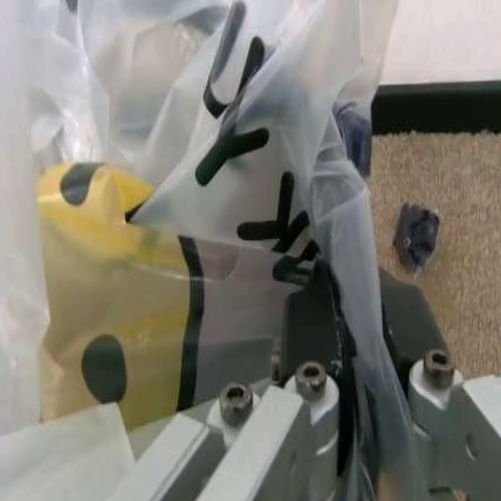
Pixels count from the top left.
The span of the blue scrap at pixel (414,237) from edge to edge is 4.3 cm.
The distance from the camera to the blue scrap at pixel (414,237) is 38.8 cm.
